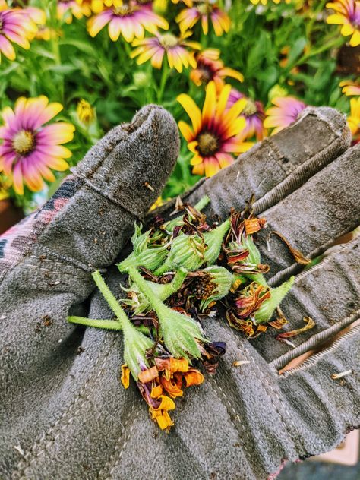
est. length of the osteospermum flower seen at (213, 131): 5cm
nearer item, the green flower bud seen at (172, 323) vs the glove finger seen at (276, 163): the green flower bud
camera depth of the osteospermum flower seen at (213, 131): 29cm
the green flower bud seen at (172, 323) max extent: 4cm
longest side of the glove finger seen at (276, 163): 10cm
